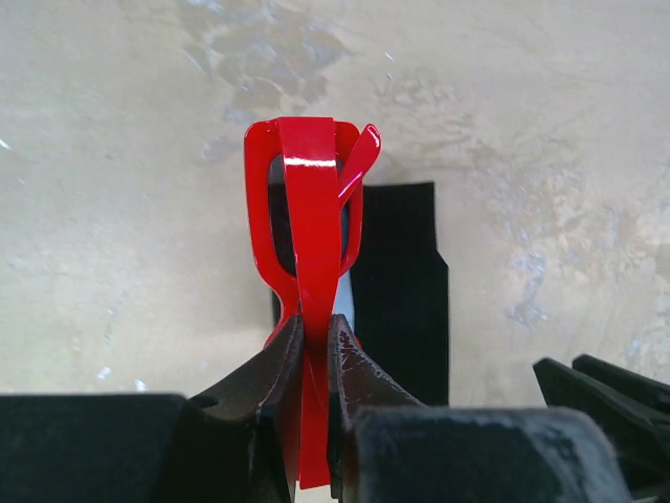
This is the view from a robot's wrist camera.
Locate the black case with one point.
(403, 283)
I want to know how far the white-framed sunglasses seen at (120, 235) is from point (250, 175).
not in view
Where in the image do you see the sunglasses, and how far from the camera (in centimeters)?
(309, 210), 13.2 centimeters
